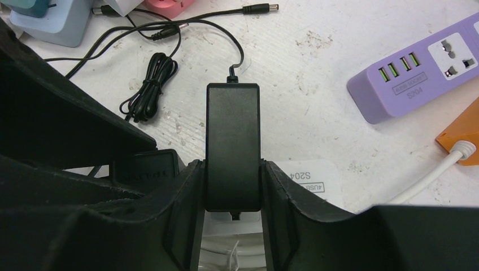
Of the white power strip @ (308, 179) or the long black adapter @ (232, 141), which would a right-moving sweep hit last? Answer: the white power strip
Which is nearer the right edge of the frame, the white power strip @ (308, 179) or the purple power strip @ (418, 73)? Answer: the purple power strip
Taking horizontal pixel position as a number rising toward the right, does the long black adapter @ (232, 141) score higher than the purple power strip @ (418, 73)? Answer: no
